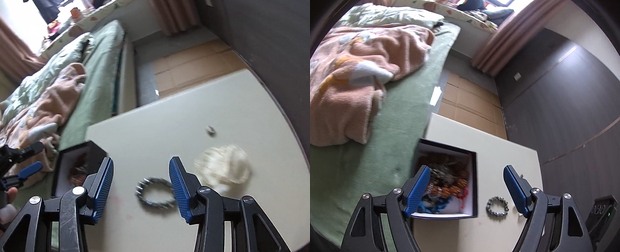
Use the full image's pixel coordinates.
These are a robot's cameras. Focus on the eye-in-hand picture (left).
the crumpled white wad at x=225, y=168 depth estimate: 20 centimeters.
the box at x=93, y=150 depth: 27 centimeters.
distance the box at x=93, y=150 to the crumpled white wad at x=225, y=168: 23 centimeters.
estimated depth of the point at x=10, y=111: 83 centimeters.
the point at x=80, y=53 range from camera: 76 centimeters.
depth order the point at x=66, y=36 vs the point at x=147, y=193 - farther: The point at x=66, y=36.
